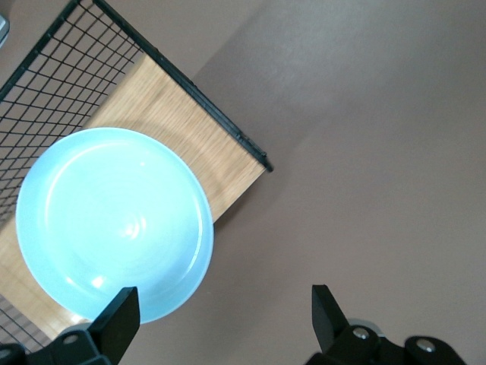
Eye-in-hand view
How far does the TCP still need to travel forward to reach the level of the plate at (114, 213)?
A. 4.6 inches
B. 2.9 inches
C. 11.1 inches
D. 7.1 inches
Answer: A
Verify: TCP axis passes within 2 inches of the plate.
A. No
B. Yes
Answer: A
